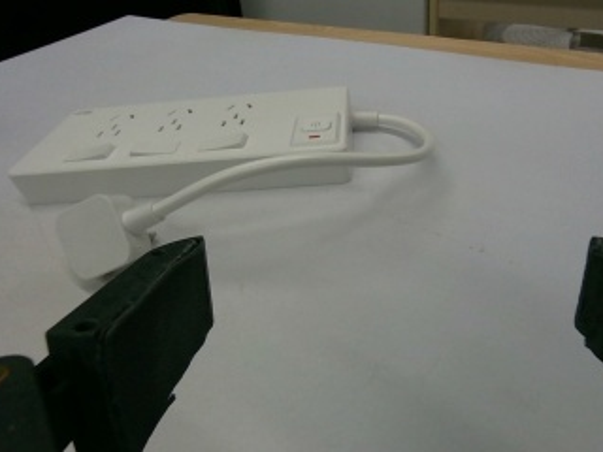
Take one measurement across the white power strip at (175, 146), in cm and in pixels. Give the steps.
Physical size ≈ 21.4 cm
Edges: (20, 161), (350, 131)
Size in pixels = √((350 − 20)² + (161 − 131)²) = 331 px
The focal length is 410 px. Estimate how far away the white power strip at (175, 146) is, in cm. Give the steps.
Distance = focal length × physical size / size in pixels = 410 × 21.4 / 331 = 26.5 cm
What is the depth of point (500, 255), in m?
0.197
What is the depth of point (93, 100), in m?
0.386
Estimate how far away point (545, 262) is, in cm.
19.1
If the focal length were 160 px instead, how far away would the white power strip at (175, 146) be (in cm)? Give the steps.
Distance = focal length × physical size / size in pixels = 160 × 21.4 / 331 = 10.3 cm
